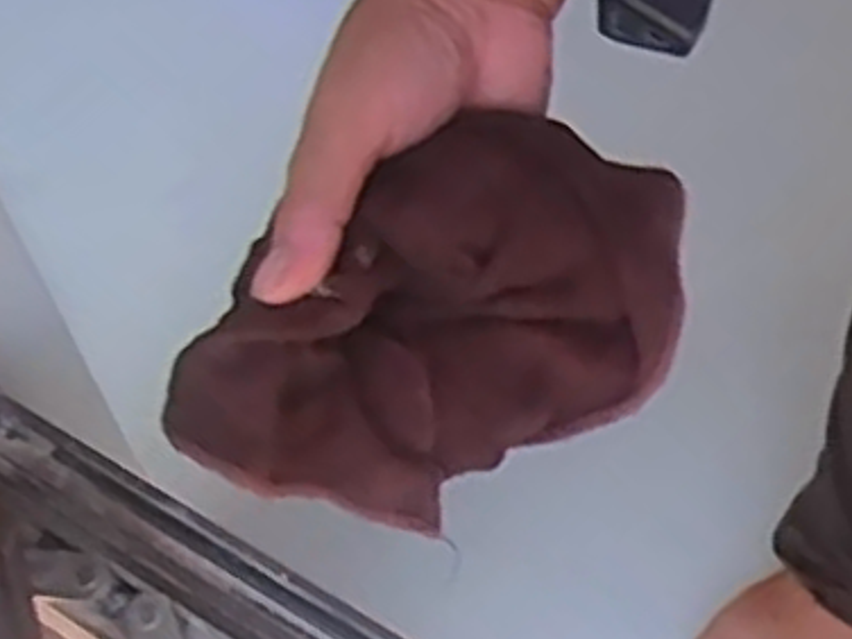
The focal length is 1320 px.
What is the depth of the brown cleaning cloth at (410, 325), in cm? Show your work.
Edges: (207, 469), (674, 175)
True size ≈ 17.2 cm
Size in the image = √((674 − 207)² + (469 − 175)²) = 552 px
Distance = focal length × true size ÷ size in the image = 1320 × 17.2 ÷ 552 = 41.1 cm
